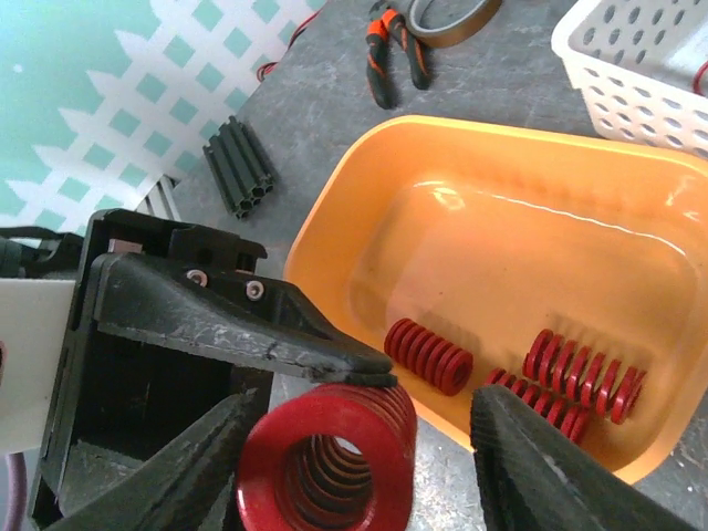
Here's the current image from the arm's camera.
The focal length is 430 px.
Seen from the camera, the point at x=341, y=95 lies at a depth of 18 in.
Between the point at x=65, y=448 and the point at x=572, y=236, the lens is nearest to the point at x=65, y=448.
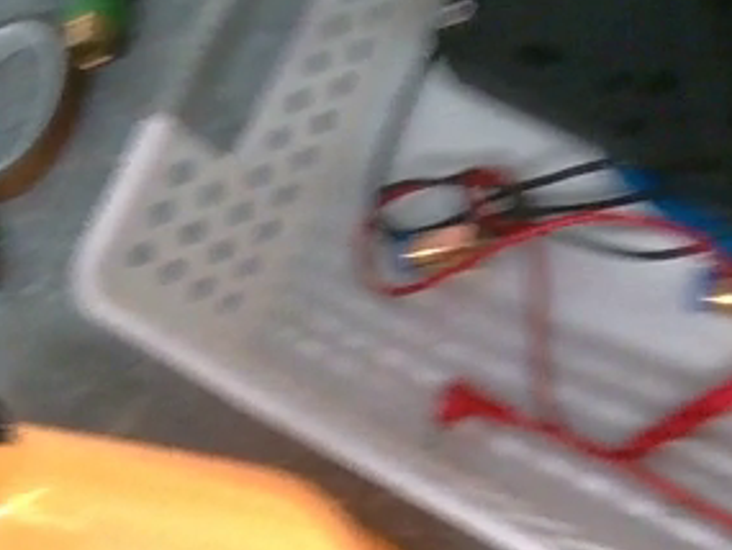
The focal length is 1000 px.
Seen from the camera, the point at x=8, y=348 lies at a depth of 17 in.
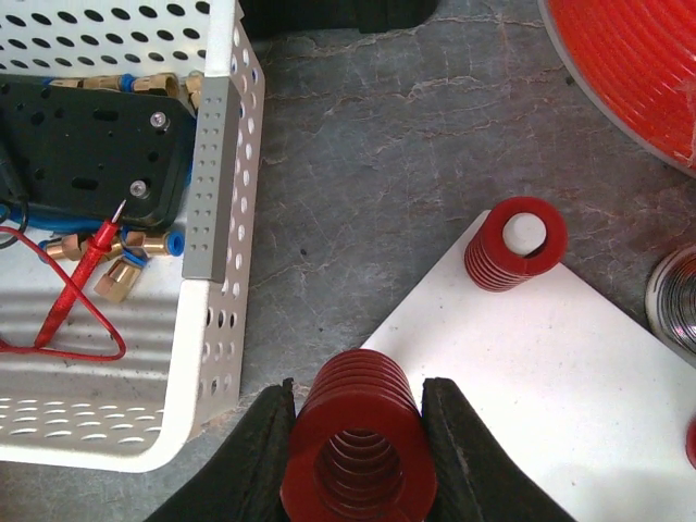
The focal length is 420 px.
Seen from the camera, the point at x=44, y=197 lies at a depth of 9 in.
